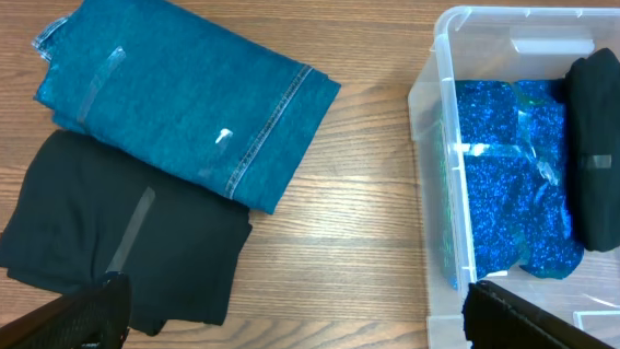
Would the fingertips stop short of being level with the blue denim cloth at (160,83) if the gripper moved 520 millimeters the way it points?
(A) Yes
(B) No
B
Would the gripper's fingertips be short of the black cloth at (86,182) after a 400 millimeters push forward?
(A) No
(B) Yes
A
So in this frame, is the gripper off to the right or the left of the black cloth at (86,182)?
(A) left
(B) right
B
Is the tool center point of the end effector to the right of the blue denim cloth at (160,83)?
(A) No
(B) Yes
B
To reach the black cloth at (86,182), which vertical direction in the picture must the blue denim cloth at (160,83) travel?
(A) down
(B) up
A
